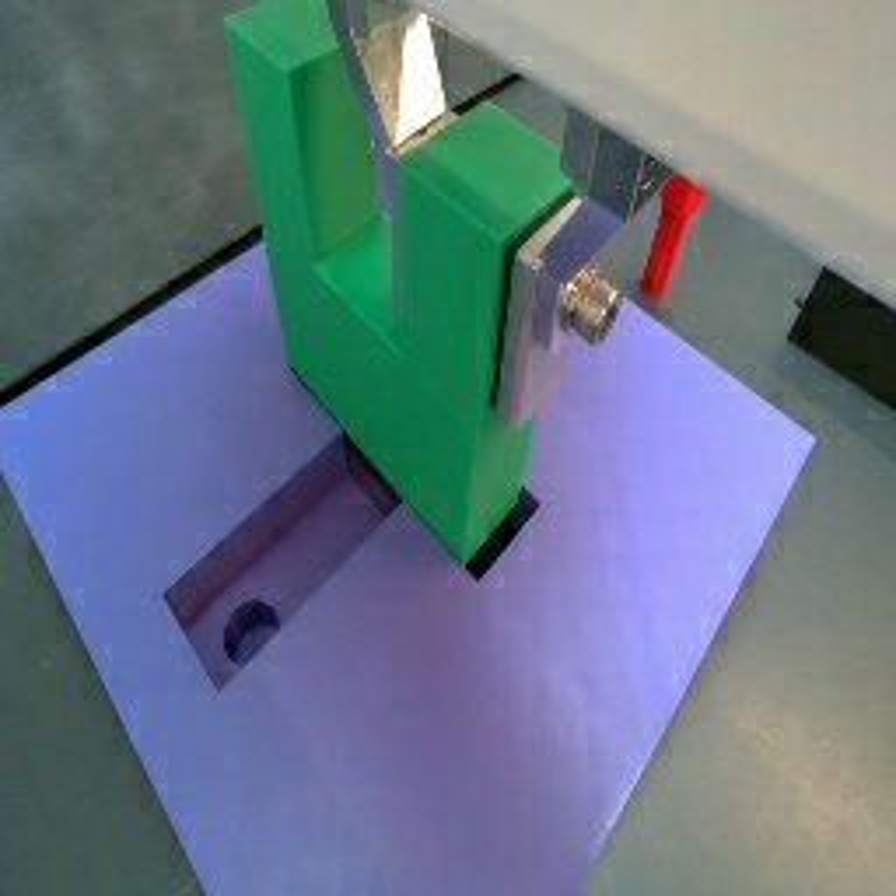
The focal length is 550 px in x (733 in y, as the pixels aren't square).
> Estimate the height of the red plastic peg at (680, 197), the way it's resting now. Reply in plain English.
It stands 0.056 meters high.
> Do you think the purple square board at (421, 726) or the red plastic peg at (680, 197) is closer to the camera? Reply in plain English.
The nearer one is the purple square board.
